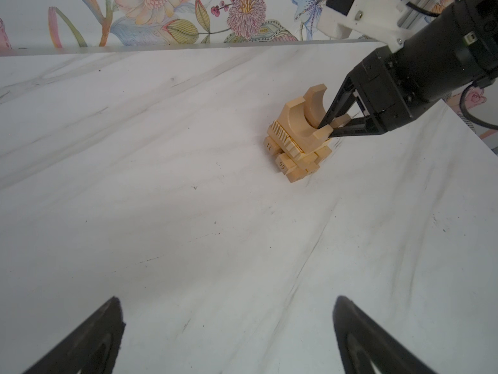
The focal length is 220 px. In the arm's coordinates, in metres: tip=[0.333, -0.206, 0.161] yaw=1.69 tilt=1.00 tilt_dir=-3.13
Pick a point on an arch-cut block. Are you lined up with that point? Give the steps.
Arch-cut block: at (309, 138)
Going straight down, the gripper lands at: (201, 317)
Error right in the image: about 0.111 m
Error up in the image: about 0.171 m
Image right, in the arm's axes = (cos(yaw), sin(yaw)) = (cos(1.69), sin(1.69)) = (-0.119, 0.993)
Image up, in the arm's axes = (-sin(yaw), cos(yaw)) = (-0.993, -0.119)
Move = error right * image right + error up * image up = 0.111 * (-0.119, 0.993) + 0.171 * (-0.993, -0.119) = (-0.183, 0.090) m
New position = tip + move = (0.333, -0.206) + (-0.183, 0.090) = (0.150, -0.116) m
Length of the move = sqrt((-0.183)^2 + 0.090^2) = 0.204 m
Lined up (within 0.02 m)? 0.204 >= 0.02, so no
